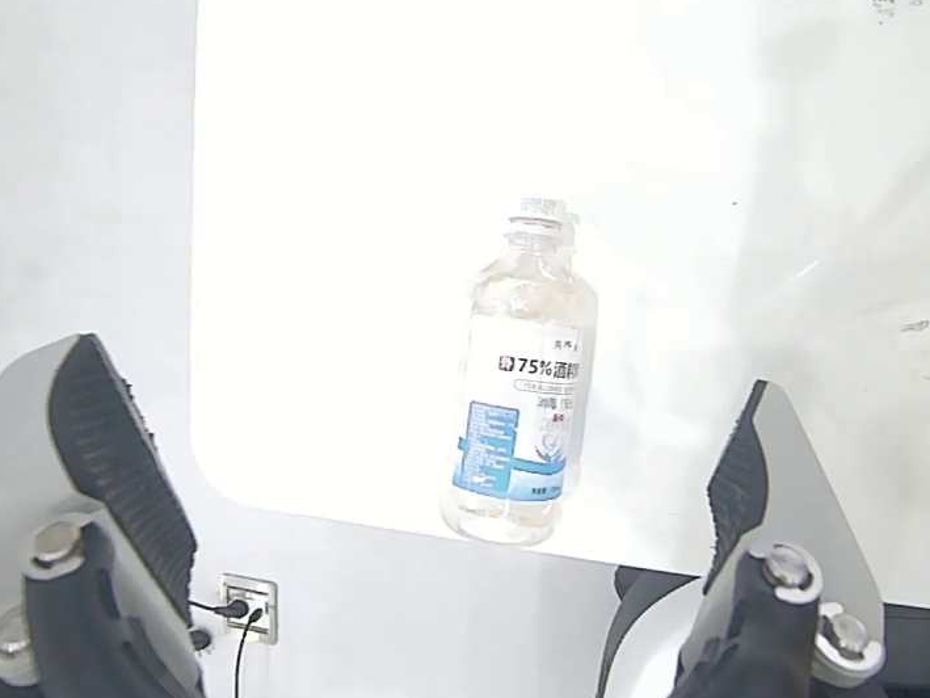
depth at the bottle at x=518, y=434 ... 31.3 centimetres.
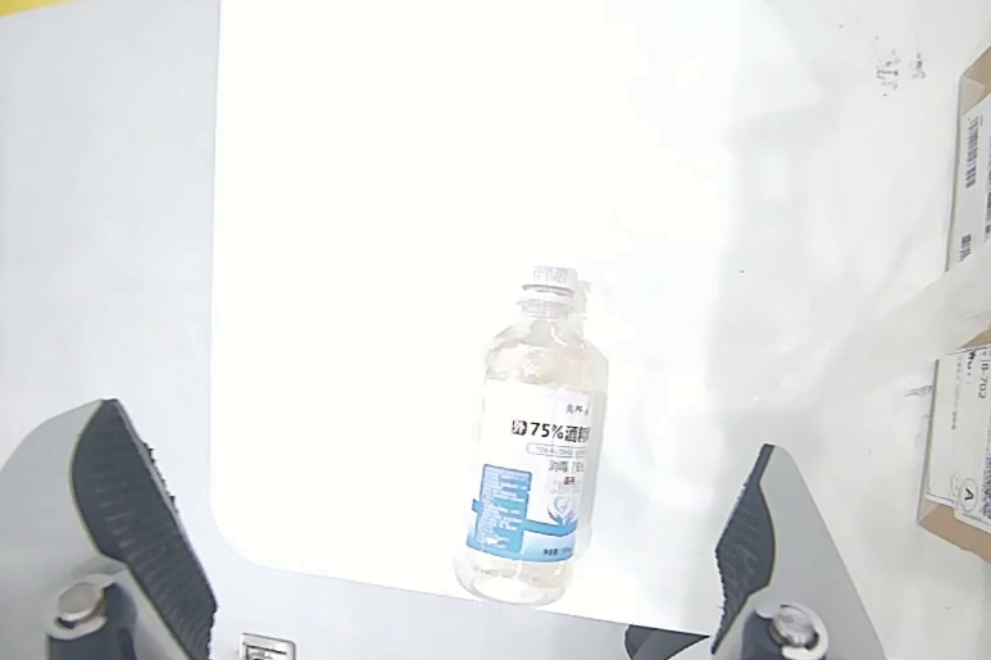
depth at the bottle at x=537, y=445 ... 31.2 centimetres.
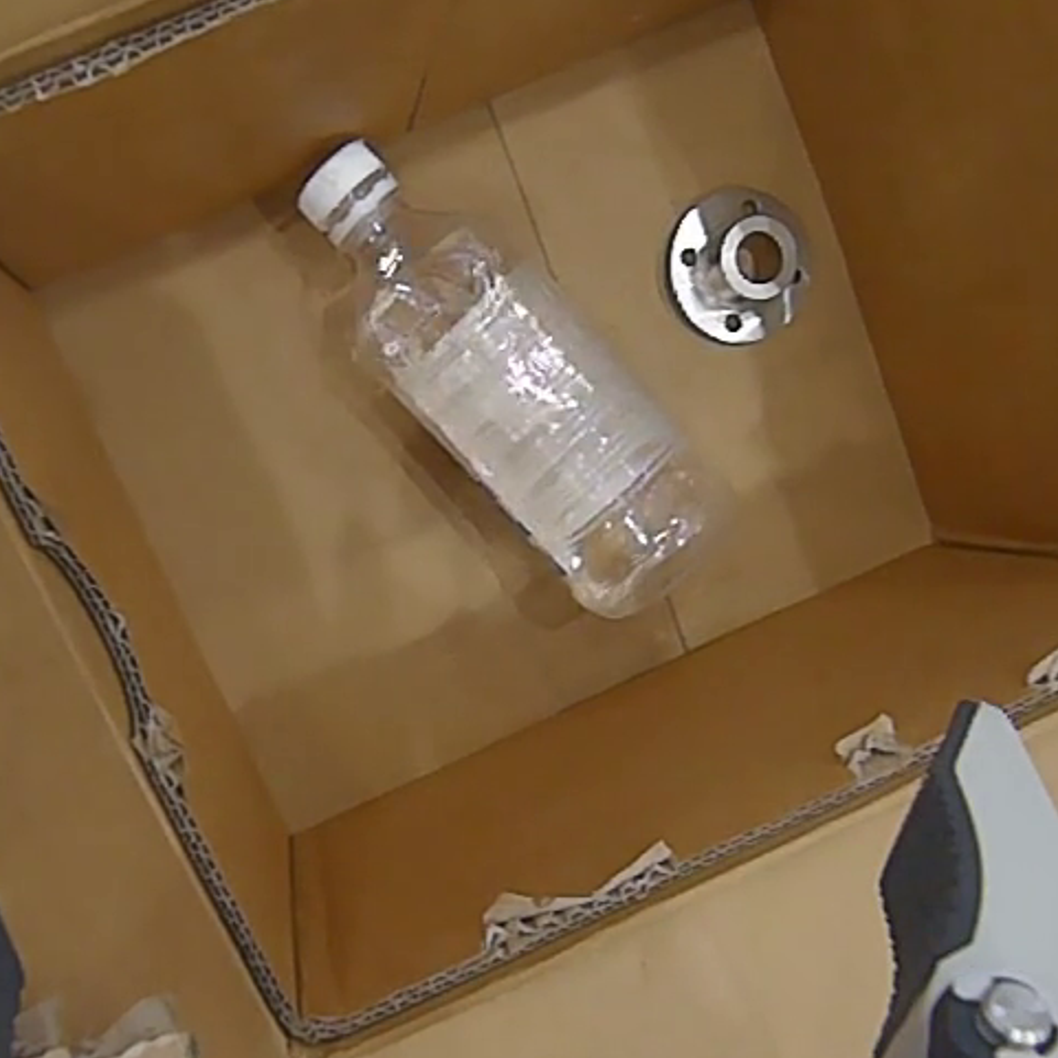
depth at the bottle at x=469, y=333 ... 35.3 centimetres.
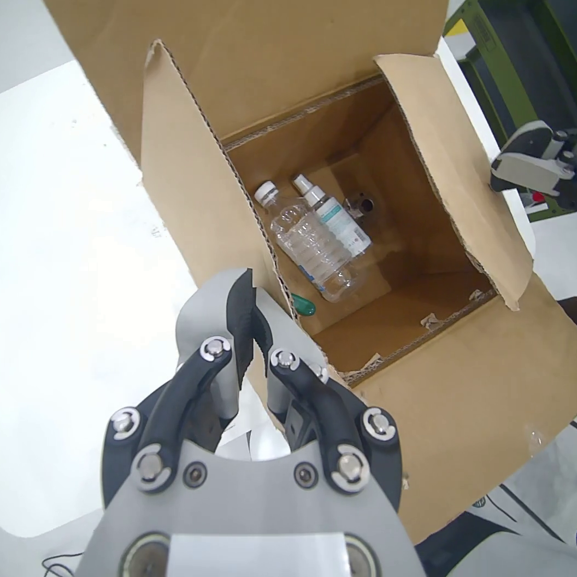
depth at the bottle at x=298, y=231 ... 33.5 centimetres.
